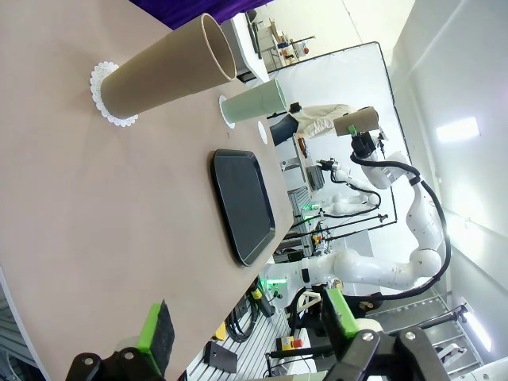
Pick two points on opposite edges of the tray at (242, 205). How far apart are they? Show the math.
True size ≈ 27.1 cm
Opposite edges: (229, 150), (258, 257)
Size in the image = √((258 - 229)² + (257 - 150)²) = 111 px
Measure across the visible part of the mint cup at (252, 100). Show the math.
True size ≈ 7.3 cm
Opposite edges: (249, 89), (257, 116)
Size in the image = √((257 - 249)² + (116 - 89)²) = 28 px
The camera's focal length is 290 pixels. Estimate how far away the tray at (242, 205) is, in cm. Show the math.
Depth = focal length × true size / size in the image = 290 × 27.1 / 111 = 70.8 cm
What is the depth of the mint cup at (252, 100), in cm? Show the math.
Depth = focal length × true size / size in the image = 290 × 7.3 / 28 = 75.6 cm
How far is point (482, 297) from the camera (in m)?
2.580
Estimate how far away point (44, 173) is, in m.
0.215
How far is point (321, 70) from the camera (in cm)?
321.3
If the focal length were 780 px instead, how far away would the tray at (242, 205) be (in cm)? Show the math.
Depth = focal length × true size / size in the image = 780 × 27.1 / 111 = 190.4 cm
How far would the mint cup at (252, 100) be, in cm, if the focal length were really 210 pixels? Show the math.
Depth = focal length × true size / size in the image = 210 × 7.3 / 28 = 54.8 cm
